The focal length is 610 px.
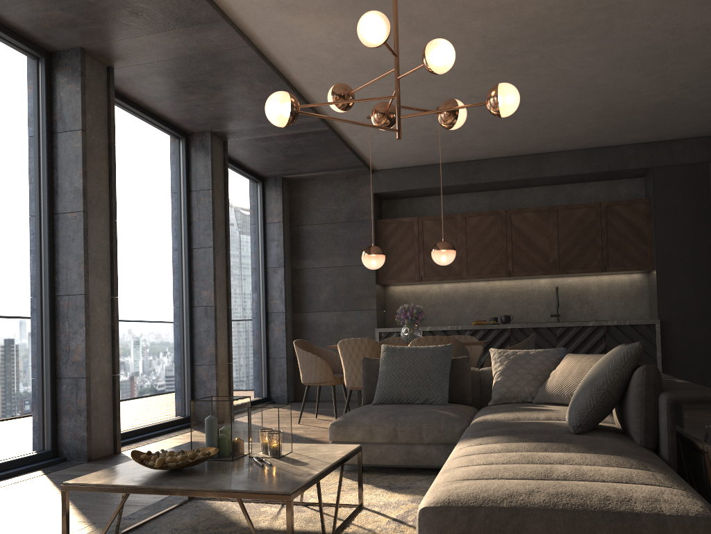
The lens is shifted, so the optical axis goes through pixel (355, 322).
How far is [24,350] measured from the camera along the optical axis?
4253mm

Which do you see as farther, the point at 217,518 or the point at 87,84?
the point at 87,84

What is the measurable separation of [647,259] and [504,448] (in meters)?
5.87

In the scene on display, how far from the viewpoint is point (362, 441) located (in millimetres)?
3684

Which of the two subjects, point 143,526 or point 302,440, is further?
point 302,440

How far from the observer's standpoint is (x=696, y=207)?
7.09 m

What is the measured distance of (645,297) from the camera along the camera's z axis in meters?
7.69

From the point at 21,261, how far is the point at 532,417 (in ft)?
11.6

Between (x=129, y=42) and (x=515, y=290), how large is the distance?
5497 millimetres

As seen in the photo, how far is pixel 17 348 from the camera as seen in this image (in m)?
4.20

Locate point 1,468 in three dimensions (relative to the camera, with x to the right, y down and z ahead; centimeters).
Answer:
(-230, 94, 398)

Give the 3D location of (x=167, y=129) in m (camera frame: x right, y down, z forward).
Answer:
(-1.86, -1.91, 6.06)

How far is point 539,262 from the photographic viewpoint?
25.3 feet

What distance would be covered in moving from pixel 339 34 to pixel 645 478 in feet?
12.4

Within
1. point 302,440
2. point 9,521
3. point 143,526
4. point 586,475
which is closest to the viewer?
point 586,475

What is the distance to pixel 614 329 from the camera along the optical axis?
7249mm

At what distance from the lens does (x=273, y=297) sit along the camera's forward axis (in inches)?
321

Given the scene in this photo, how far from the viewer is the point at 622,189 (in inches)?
306

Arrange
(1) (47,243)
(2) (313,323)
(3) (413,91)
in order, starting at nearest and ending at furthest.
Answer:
1. (1) (47,243)
2. (3) (413,91)
3. (2) (313,323)

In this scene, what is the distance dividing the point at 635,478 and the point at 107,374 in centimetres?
391

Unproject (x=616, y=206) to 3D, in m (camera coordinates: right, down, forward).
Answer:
(3.18, -1.43, 7.48)

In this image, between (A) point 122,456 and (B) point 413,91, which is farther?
(B) point 413,91

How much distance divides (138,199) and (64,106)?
1190 millimetres
